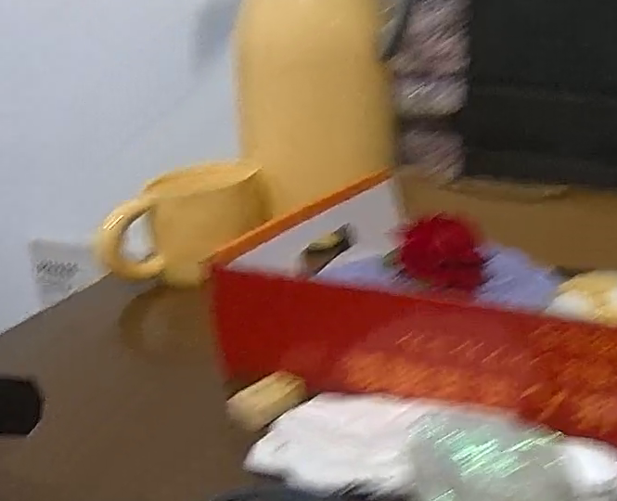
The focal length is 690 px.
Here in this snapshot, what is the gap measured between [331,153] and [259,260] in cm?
19.9

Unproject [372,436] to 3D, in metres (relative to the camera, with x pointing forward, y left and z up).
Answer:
(0.295, -0.027, -0.081)

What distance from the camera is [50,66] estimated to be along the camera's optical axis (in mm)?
1191

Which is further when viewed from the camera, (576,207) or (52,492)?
(576,207)

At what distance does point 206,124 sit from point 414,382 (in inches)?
29.99

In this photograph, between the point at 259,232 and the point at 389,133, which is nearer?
the point at 259,232

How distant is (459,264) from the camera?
381mm

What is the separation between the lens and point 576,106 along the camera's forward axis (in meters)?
0.595

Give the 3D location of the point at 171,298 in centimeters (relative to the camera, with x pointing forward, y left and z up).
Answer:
(53.0, 10.7, -3.4)

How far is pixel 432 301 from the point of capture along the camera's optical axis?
0.300 metres

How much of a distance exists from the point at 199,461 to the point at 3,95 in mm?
1219

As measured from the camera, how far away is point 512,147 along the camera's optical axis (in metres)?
0.644

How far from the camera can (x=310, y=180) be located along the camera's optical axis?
58.3 cm

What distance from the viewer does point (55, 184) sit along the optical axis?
127.2 cm

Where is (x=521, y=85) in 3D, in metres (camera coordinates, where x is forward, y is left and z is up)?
(0.625, -0.194, 0.161)

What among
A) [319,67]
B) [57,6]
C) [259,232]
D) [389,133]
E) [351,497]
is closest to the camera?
[351,497]

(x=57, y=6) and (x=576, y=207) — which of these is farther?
(x=57, y=6)

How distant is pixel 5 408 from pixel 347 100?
431mm

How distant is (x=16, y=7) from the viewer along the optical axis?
1.213 m

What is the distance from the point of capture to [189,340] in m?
0.451

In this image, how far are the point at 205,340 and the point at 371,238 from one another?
0.482ft

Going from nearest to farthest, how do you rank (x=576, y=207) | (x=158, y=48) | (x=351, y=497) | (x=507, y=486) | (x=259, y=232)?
(x=507, y=486), (x=351, y=497), (x=259, y=232), (x=576, y=207), (x=158, y=48)

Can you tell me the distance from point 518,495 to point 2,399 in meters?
0.165
